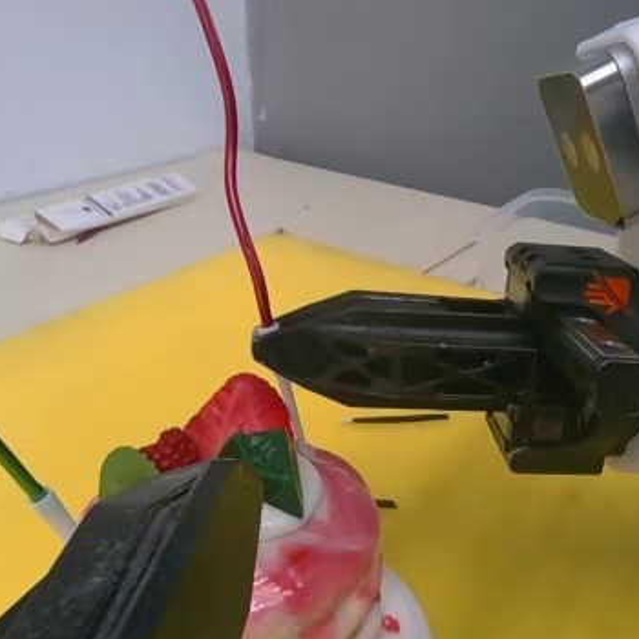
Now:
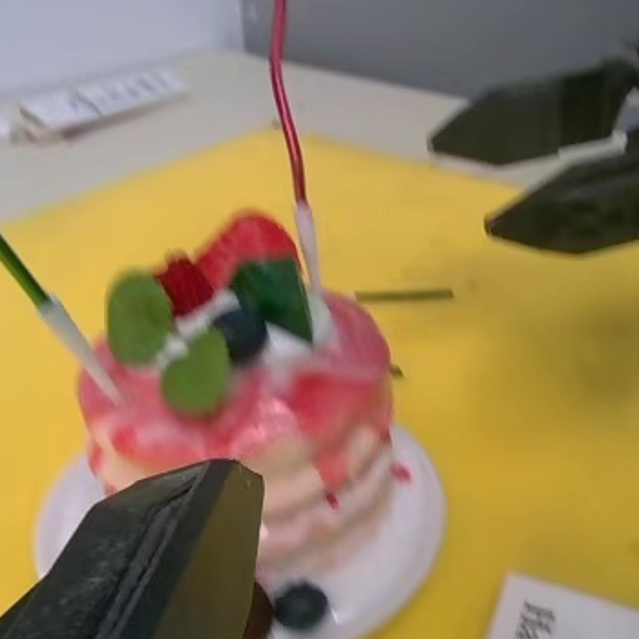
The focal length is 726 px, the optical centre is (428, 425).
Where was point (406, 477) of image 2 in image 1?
[396, 629]
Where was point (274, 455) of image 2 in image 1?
[262, 632]
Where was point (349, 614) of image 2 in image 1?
out of view
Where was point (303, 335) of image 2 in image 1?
[294, 512]
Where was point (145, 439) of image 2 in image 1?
hidden
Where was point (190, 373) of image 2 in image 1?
hidden
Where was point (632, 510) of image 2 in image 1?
out of view
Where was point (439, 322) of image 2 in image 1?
[434, 447]
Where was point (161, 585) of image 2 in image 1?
on the gripper
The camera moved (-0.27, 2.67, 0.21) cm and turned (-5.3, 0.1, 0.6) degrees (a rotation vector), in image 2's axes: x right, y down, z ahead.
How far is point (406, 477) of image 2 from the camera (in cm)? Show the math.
Match in image 1: (396, 629)
Lens distortion: small
Without the rotation = (396, 629) rotated by (5.3, -0.1, -0.6) degrees = (397, 559)
Shift in y = 559 − 477 = 82 px
Pixels from centre = 559 − 425 = 134 px
Depth = (focal length × move down − pixels from centre × move ahead) / shift = (726 × 2.67 − 134 × 0.21) / 82 = (1938.42 − 28.14) / 82 = 1910.28 / 82 = 23.3 cm
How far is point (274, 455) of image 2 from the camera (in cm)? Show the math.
Match in image 1: (262, 632)
Lens distortion: small
Without the rotation = (262, 632) rotated by (5.3, -0.1, -0.6) degrees = (266, 563)
Shift in y = 563 − 455 = 108 px
Pixels from centre = 563 − 425 = 138 px
Depth = (focal length × move down − pixels from centre × move ahead) / shift = (726 × 2.67 − 138 × 0.21) / 108 = (1938.42 − 28.98) / 108 = 1909.44 / 108 = 17.7 cm
